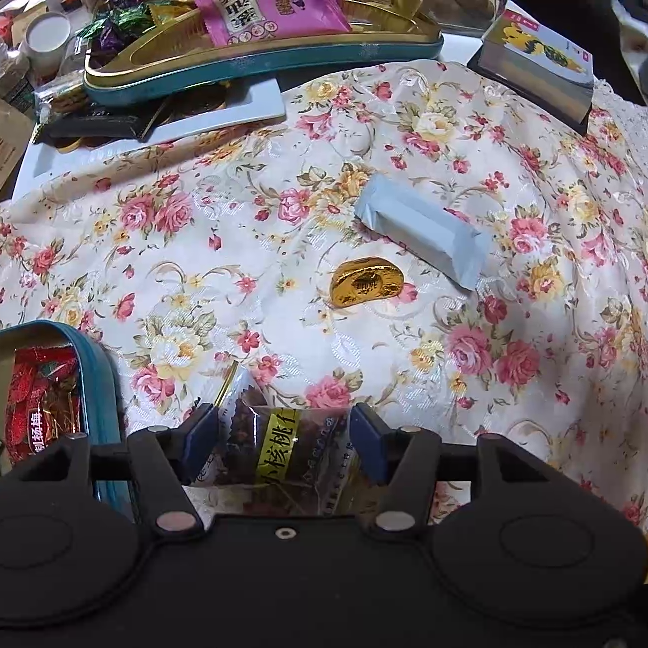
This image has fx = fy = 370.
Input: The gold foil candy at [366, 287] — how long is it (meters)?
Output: ~0.037 m
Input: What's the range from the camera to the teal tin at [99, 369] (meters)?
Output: ~0.174 m
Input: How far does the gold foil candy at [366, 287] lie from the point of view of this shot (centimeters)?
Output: ~18.2 cm
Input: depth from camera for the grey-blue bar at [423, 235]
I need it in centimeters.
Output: ~17.9 cm
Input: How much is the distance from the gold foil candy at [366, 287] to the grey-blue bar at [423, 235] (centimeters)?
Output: ~4.1 cm
